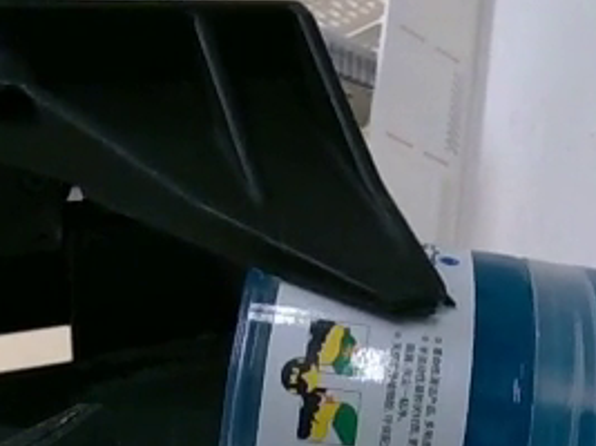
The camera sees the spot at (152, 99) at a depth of 18 centimetres.
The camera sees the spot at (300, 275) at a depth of 15 centimetres.
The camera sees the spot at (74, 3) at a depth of 18 centimetres.
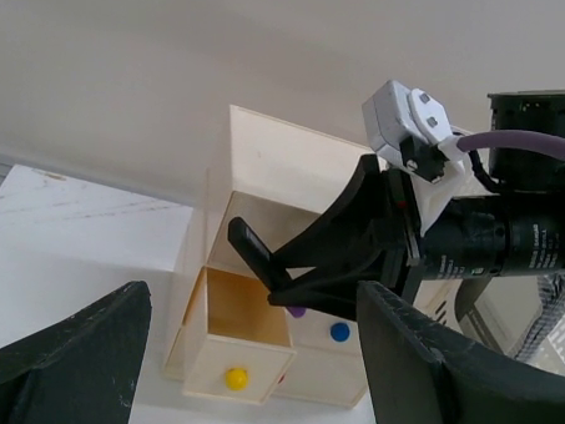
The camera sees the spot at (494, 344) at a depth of 58 centimetres.
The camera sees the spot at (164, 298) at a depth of 59 centimetres.
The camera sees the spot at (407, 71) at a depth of 71 centimetres.
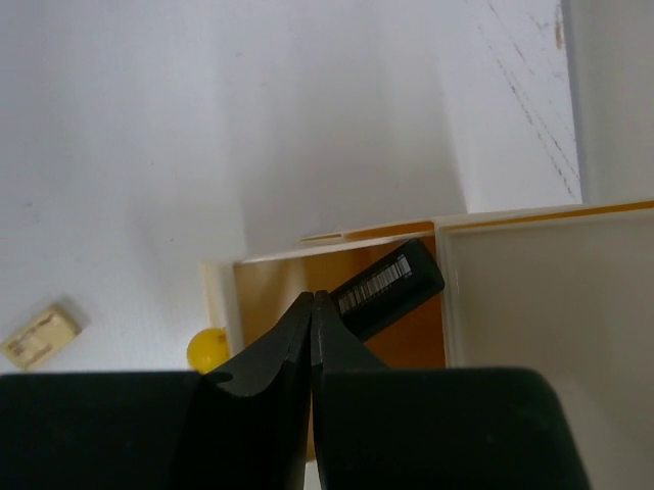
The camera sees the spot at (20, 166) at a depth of 23 centimetres.
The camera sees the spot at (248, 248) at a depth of 28 centimetres.
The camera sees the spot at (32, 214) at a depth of 23 centimetres.
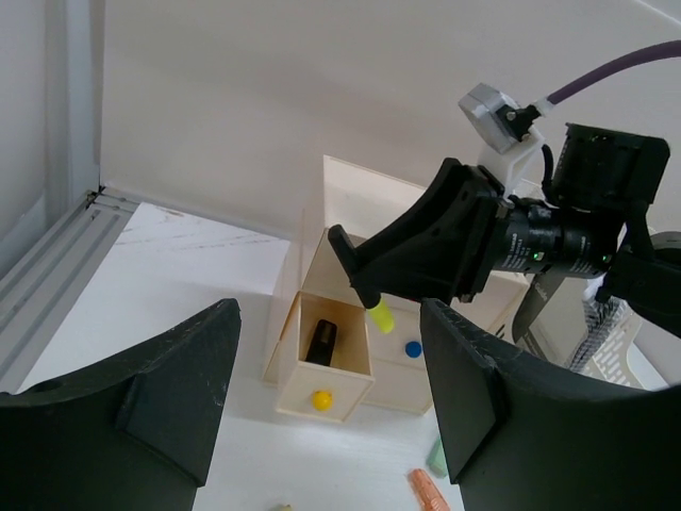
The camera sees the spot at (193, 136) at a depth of 68 centimetres.
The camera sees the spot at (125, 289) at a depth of 55 centimetres.
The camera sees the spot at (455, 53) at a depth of 63 centimetres.
